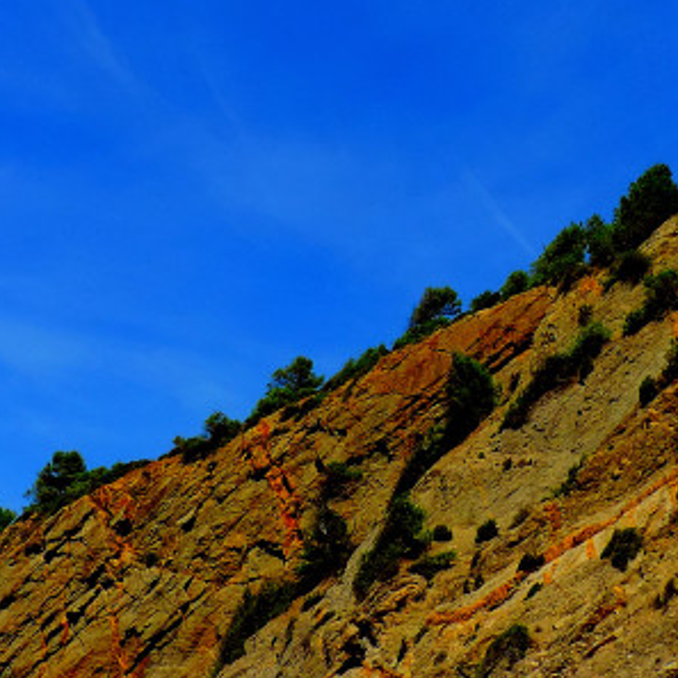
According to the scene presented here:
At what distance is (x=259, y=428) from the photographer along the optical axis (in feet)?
159

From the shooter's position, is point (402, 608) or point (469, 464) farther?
point (469, 464)

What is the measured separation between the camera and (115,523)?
1951 inches

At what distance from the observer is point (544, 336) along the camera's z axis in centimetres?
3900

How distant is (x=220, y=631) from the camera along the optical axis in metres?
40.2

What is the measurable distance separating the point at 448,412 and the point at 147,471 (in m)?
17.9

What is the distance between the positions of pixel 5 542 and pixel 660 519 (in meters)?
42.2

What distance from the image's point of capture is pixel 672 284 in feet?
112

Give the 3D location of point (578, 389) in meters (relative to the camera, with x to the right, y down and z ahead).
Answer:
(8.12, 1.70, 34.22)

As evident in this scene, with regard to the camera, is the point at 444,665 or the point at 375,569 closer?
the point at 444,665

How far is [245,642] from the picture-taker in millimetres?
37291

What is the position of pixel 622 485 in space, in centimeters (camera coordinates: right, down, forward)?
(768, 396, 2742)

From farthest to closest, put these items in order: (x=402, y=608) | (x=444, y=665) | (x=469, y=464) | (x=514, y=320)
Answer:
1. (x=514, y=320)
2. (x=469, y=464)
3. (x=402, y=608)
4. (x=444, y=665)

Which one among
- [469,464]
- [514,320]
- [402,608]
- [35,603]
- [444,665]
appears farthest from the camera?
[35,603]

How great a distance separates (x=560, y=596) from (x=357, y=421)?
22.4 m

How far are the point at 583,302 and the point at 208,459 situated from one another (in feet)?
65.6

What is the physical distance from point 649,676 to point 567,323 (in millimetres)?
22685

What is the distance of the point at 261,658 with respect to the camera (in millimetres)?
34945

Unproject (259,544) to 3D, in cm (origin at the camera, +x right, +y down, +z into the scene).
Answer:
(-313, 831, 4277)

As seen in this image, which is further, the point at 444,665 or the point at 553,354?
the point at 553,354

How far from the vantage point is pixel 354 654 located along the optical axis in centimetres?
2897

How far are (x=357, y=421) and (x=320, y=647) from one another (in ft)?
44.9

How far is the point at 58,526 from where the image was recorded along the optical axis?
5246 centimetres
